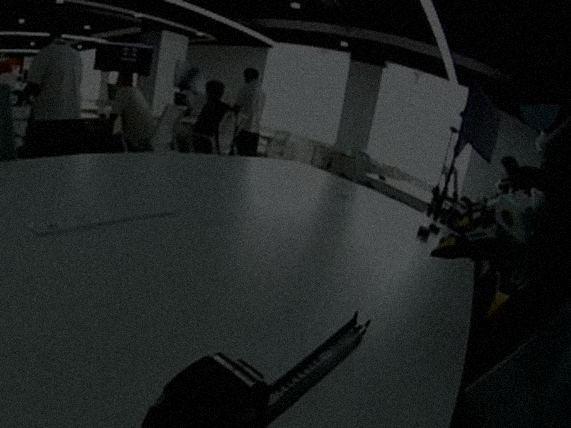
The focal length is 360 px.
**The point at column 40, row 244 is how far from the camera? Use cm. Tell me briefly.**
42.6 centimetres.

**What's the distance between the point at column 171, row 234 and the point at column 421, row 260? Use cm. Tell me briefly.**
Around 66.4 centimetres.

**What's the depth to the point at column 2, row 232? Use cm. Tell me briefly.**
Approximately 42.9 centimetres.

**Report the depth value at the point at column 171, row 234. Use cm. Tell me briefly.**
The point at column 171, row 234 sits about 58.4 centimetres away.

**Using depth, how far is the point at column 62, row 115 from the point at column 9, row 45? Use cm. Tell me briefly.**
It comes to 450.4 centimetres.

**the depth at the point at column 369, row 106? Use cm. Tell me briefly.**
Around 578.5 centimetres.

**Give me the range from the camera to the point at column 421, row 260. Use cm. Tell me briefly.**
Roughly 93.1 centimetres from the viewpoint.

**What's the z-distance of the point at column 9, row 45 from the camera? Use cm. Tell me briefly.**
It's about 470.0 centimetres away.

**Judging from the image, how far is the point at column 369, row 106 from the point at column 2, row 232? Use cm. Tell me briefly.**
Best guess: 595.7 centimetres.

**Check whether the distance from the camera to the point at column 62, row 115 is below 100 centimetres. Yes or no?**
no

